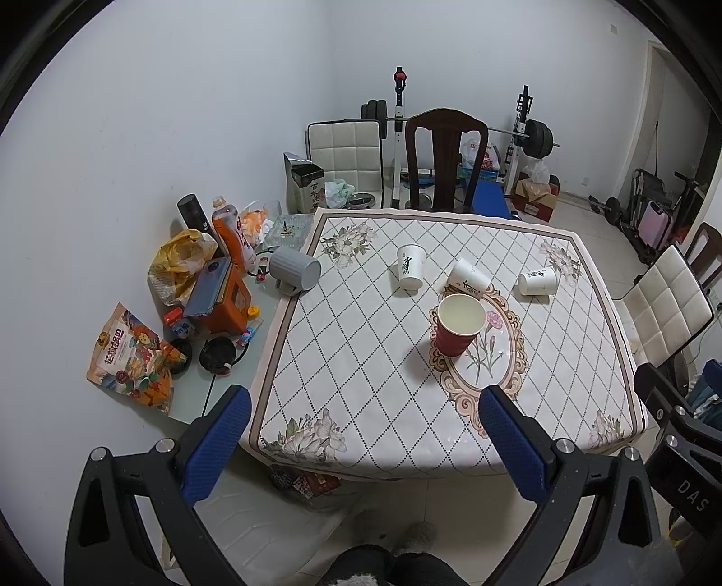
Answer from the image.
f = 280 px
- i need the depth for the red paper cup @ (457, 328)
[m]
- ~0.439 meters.
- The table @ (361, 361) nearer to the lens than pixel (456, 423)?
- No.
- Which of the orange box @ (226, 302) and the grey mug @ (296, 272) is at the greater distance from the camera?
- The grey mug.
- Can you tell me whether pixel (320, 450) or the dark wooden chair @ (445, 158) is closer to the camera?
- Pixel (320, 450).
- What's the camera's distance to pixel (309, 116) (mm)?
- ~1281 millimeters.
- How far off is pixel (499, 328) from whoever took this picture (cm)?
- ~54.5 centimeters.
